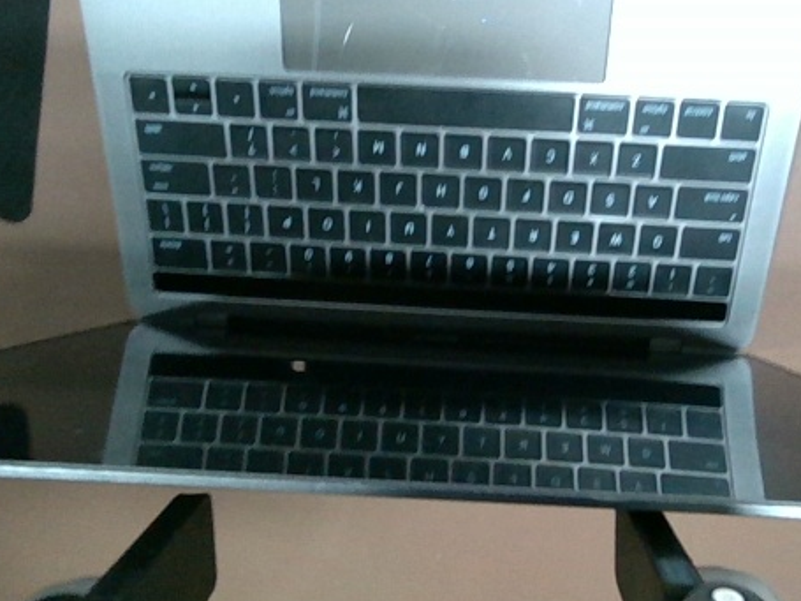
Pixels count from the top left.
- How far away from the viewer does the laptop @ (449,106) sit?
[A] 29.2 cm
[B] 52.4 cm
[C] 93.9 cm
- [A]
- Which horizontal and vertical shift centers the end effector on the laptop @ (449,106)?
[A] right: 0.5 cm, up: 11.1 cm
[B] right: 0.5 cm, down: 11.1 cm
- [A]
